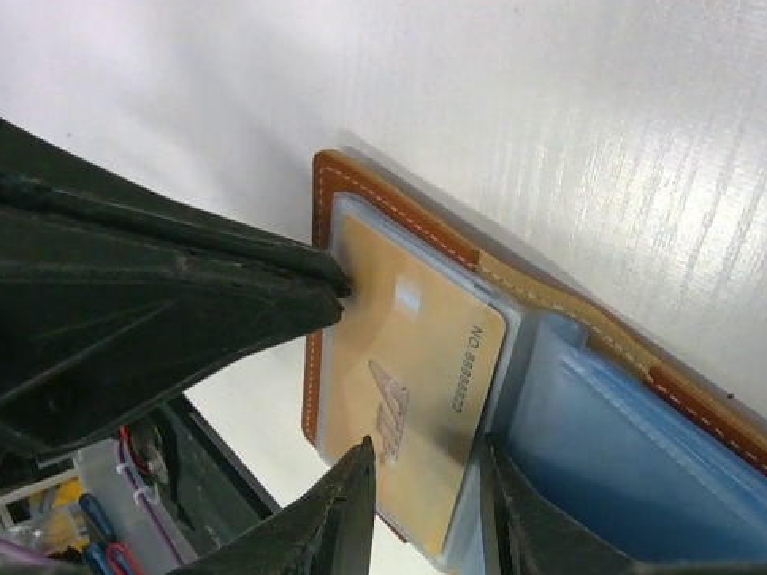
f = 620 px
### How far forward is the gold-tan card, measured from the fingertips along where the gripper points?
About 21 mm

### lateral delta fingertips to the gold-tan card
Left: 3 mm

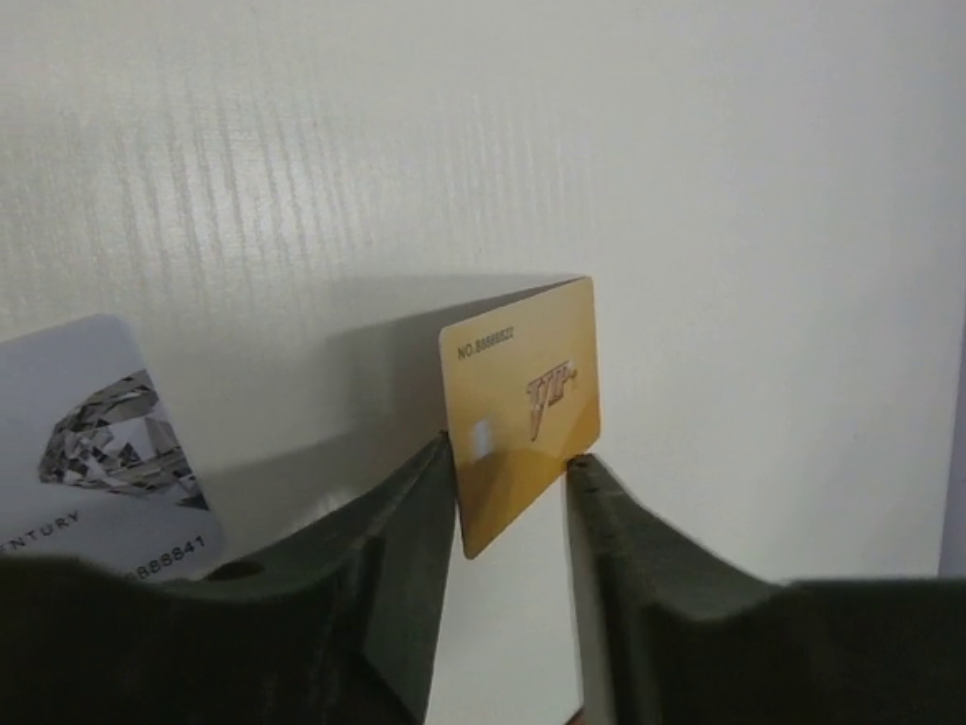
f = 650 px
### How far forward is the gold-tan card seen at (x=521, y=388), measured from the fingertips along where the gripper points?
About 22 mm

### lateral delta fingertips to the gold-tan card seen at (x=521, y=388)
Right: 4 mm

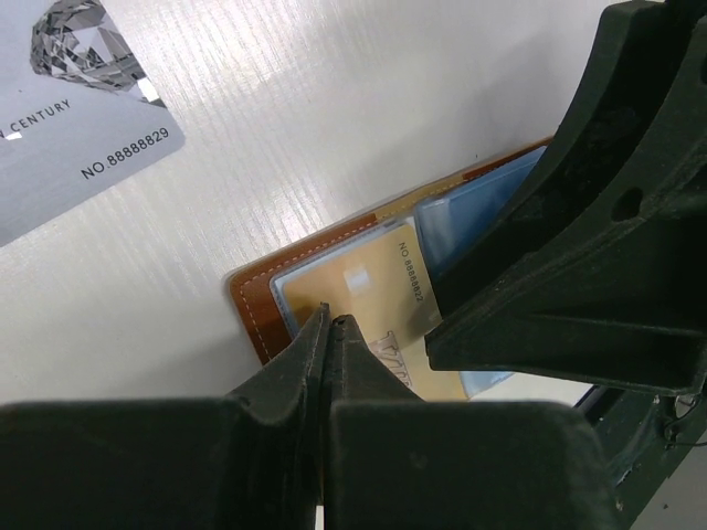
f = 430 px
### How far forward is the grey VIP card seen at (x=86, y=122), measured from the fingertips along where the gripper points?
About 19 mm

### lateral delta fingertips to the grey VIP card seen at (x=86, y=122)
Left: 63 mm

